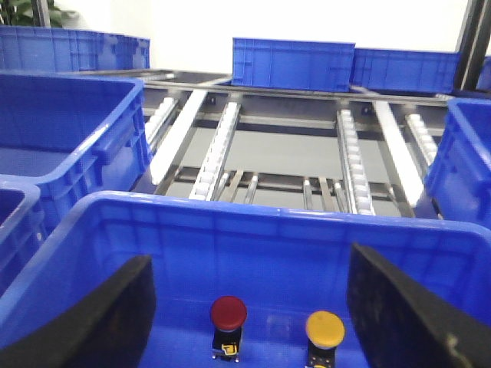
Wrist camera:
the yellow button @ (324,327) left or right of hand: right
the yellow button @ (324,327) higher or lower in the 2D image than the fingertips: lower
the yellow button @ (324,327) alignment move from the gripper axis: right 8 cm; down 20 cm
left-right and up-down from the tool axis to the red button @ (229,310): left 2 cm; down 20 cm
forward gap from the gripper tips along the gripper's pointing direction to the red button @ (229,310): 22 cm
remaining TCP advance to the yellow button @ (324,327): 20 cm
